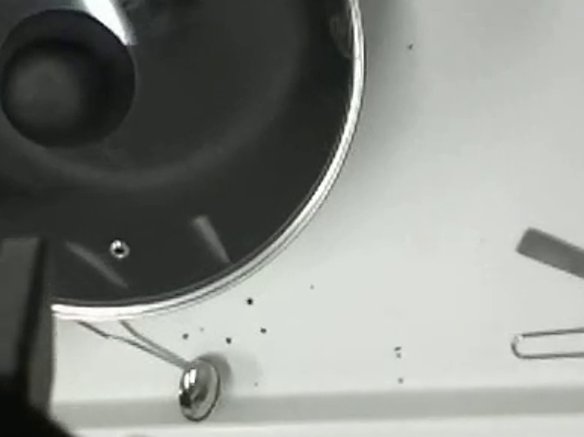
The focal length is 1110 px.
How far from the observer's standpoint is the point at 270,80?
0.584 metres

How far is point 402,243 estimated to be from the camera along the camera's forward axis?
634mm

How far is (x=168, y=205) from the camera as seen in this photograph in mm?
608

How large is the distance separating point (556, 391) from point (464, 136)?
16.5 cm

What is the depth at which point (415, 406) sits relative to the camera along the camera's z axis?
67.2cm

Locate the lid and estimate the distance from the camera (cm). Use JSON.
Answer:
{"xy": [219, 17], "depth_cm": 57.6}

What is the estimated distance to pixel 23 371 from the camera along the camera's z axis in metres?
0.123

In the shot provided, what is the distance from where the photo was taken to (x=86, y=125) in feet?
1.449

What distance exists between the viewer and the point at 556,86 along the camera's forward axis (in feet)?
1.944

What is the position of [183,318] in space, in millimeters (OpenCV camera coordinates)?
(-65, 60, 659)

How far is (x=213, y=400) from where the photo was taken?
671 mm

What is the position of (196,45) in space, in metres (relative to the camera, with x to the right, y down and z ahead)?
(-0.051, -0.092, 0.584)

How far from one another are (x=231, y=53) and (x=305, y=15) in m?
0.051
